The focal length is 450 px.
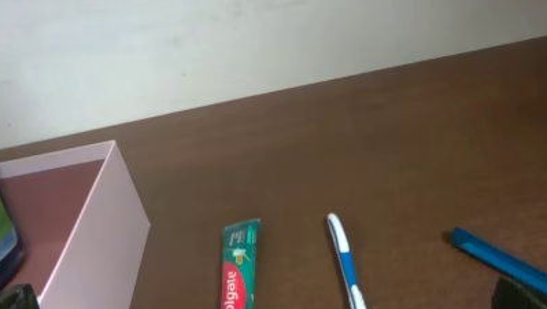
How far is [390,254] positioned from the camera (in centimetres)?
32.8

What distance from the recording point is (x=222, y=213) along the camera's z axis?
40.6 centimetres

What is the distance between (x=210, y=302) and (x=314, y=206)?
4.87 inches

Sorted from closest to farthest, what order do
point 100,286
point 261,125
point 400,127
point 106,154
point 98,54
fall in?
point 100,286 < point 106,154 < point 400,127 < point 261,125 < point 98,54

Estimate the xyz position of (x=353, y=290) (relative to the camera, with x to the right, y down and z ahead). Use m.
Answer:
(0.051, 0.087, 0.292)

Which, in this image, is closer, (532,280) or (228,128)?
(532,280)

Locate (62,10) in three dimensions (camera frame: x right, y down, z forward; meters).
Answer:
(-0.269, -0.184, 0.549)

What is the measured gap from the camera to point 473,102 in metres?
0.50

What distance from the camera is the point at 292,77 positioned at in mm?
621

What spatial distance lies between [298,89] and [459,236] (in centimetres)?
34.3

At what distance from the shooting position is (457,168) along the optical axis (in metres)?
0.40

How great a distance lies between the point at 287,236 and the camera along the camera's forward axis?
0.36 meters

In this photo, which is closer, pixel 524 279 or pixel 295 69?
pixel 524 279

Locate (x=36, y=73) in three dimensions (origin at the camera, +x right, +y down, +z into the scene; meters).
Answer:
(-0.324, -0.111, 0.588)

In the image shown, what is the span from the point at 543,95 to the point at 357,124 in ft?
0.65

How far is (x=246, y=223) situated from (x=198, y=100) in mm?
301

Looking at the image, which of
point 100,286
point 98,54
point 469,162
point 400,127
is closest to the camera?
point 100,286

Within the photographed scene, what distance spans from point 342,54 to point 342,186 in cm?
26.1

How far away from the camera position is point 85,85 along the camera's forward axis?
60.3 cm

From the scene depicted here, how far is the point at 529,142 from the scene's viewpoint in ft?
1.37

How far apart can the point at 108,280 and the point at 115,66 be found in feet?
1.23

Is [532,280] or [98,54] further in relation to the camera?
[98,54]

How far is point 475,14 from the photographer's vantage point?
59.5 centimetres
